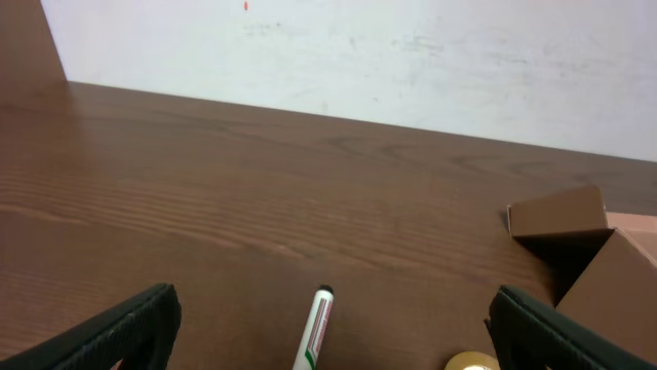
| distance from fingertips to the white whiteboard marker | 18 centimetres |
